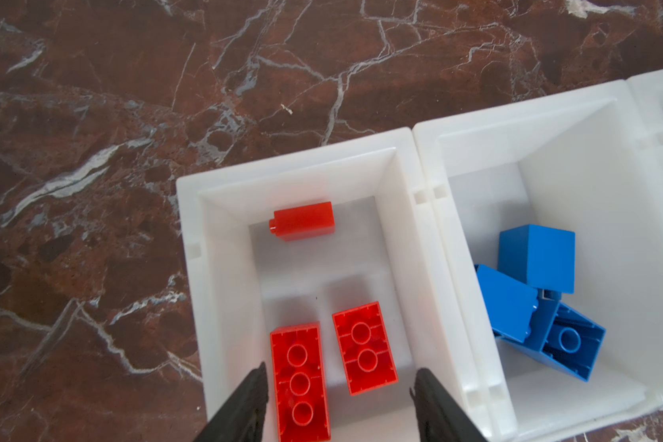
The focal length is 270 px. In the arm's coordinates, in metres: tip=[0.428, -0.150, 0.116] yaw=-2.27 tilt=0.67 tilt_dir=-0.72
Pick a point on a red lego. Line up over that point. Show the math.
Red lego: at (359, 324)
Spot straight below the gripper: (335, 341)
Gap right in the picture ≈ 0.016 m
Gap up in the picture ≈ 0.009 m
Picture right, in the arm's axes = (cos(yaw), sin(yaw)) = (cos(-2.27), sin(-2.27)) = (-0.644, -0.765)
Picture up, in the arm's axes = (-sin(yaw), cos(yaw)) = (0.765, -0.644)
Move = gap right × picture right + gap up × picture up = 0.016 × (-0.644, -0.765) + 0.009 × (0.765, -0.644) = (-0.003, -0.018) m
New position = tip + move = (0.428, -0.150) + (-0.003, -0.018) = (0.425, -0.168) m
Distance to move = √((-0.003)² + (-0.018)²) = 0.018 m
Lined up already (within 0.02 m)? 0.018 < 0.02, so yes
